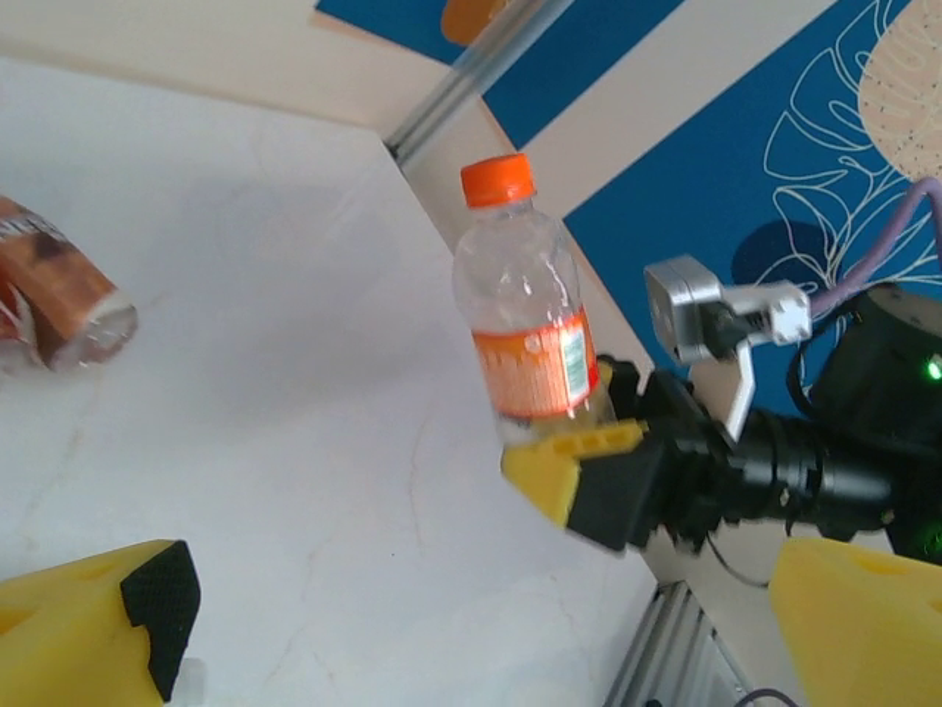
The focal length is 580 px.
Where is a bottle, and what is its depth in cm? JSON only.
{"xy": [523, 317], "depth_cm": 24.9}
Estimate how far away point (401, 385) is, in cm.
56.1
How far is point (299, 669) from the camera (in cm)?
35.3
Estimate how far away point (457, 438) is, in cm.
58.1
